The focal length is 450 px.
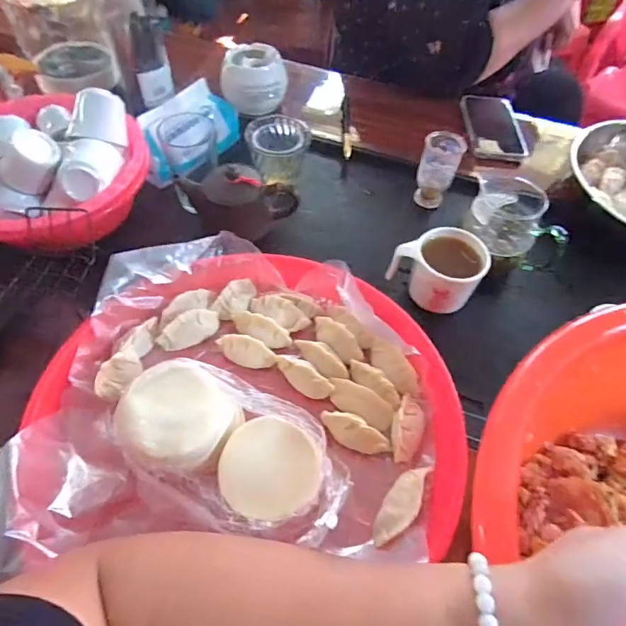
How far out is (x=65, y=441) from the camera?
0.39 metres

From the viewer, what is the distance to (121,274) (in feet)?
1.49

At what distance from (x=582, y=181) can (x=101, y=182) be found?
59.2cm

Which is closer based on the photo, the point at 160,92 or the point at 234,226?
the point at 234,226

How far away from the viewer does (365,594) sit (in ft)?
0.70

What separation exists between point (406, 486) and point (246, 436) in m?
0.14

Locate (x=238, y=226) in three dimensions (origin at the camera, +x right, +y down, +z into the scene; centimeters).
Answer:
(-9.3, -10.8, 57.0)

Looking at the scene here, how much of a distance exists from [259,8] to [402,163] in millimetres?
1449

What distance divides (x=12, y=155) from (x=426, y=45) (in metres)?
0.60

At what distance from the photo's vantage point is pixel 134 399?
1.139 feet

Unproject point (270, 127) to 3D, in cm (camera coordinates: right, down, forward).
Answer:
(-5.6, -24.8, 60.5)

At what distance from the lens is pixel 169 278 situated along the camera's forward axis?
442 mm

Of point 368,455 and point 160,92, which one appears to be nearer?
point 368,455

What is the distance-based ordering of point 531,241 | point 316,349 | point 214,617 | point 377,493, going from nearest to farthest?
point 214,617, point 377,493, point 316,349, point 531,241

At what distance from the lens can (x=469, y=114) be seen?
72.1 cm

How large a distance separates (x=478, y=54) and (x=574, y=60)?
1732 mm

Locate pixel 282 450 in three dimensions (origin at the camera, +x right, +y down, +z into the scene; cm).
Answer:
(-2.4, 10.8, 35.8)

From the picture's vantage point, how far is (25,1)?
61.7 centimetres

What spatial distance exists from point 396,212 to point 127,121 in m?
0.38

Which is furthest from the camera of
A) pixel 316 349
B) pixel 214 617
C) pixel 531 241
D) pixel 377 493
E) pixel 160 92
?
pixel 160 92

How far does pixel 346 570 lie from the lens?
22.1cm

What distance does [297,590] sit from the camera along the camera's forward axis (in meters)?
0.22

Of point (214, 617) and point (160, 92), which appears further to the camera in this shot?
point (160, 92)
